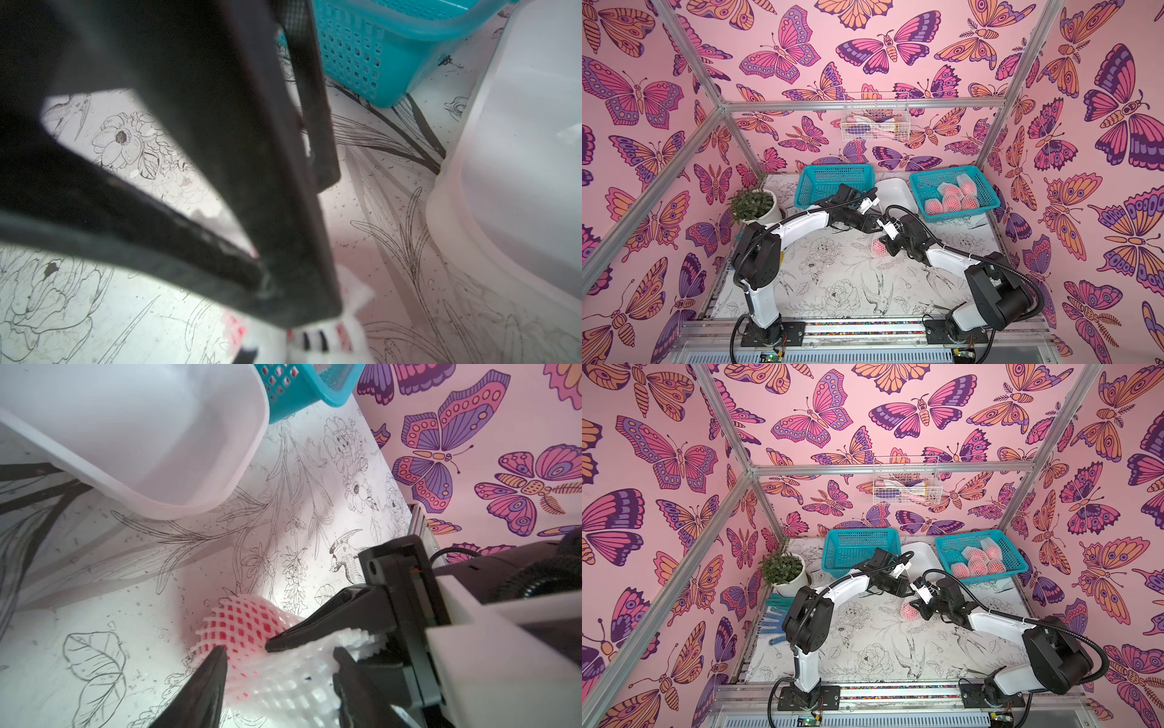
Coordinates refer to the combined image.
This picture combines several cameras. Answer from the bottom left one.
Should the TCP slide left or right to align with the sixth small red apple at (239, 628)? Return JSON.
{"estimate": "left"}
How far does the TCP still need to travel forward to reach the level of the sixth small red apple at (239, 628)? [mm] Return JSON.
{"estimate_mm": 49}
